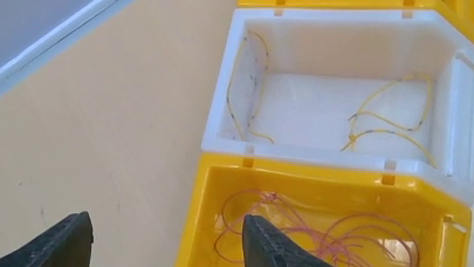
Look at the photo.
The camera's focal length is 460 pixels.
**Is the white bin at pixel (337, 24) left or right of the robot hand?**
Right!

**Would a 11 cm advance of the TCP along its approach vector fall short of the white bin at pixel (337, 24)?**
Yes

